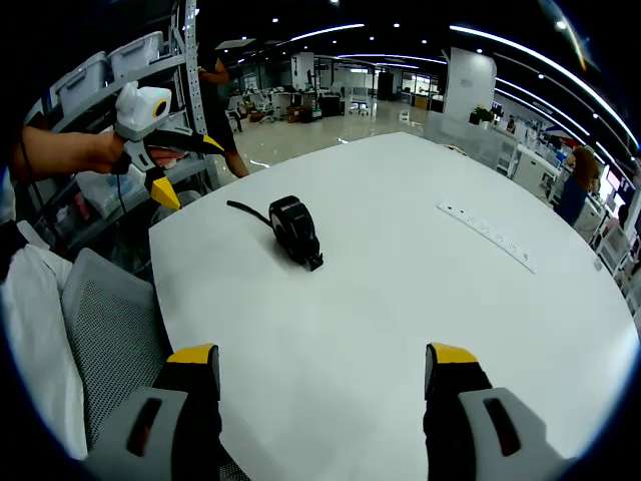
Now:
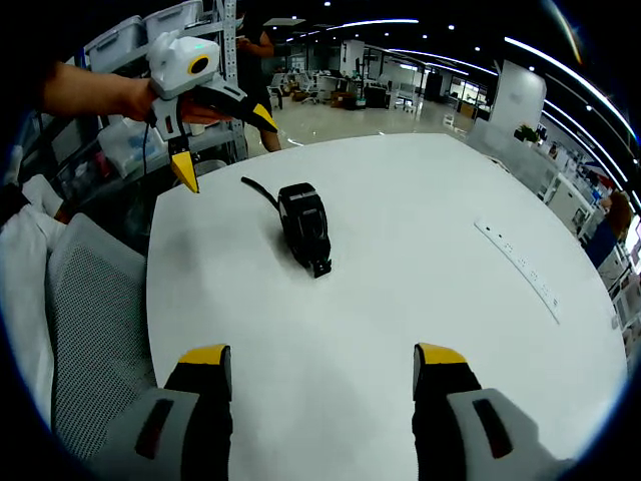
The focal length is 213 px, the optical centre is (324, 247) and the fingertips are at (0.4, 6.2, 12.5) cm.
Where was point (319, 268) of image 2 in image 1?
[313, 262]
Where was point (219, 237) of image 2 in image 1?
[217, 254]
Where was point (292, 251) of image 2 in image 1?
[289, 252]
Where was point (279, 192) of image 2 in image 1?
[270, 206]
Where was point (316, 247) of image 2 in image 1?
[309, 245]
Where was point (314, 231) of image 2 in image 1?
[306, 233]
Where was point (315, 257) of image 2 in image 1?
[309, 253]
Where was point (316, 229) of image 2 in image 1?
[307, 231]
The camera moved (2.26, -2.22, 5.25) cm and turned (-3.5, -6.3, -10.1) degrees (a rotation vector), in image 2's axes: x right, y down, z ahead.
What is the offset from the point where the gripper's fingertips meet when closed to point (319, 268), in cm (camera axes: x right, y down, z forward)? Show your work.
Match in image 1: (313, 262)
Lens distortion: small
Without the rotation = (313, 262) rotated by (3.5, 6.3, 10.1) degrees = (335, 249)
Disparity in y = 249 - 268 = -19 px
Pixels from centre = 249 - 247 = 2 px
Depth = (focal length · move down - pixels from centre · move ahead) / disparity = (213 · (-2.22) - 2 · 5.25) / (-19) = (-472.86 - 10.5) / (-19) = -483.36 / (-19) = 25.4 cm
Right of the camera = (x - centre x) · depth / focal length = (319 - 324) · 25.4 / 213 = -0.6 cm
Down from the camera = (y - centre y) · depth / focal length = (268 - 247) · 25.4 / 213 = 2.5 cm
Offset = (right, down, depth) - fingertips = (-0.6, 2.5, 25.4) - (0.4, 6.2, 12.5) = (-1.0, -3.7, 12.9) cm
Between the fingers? no
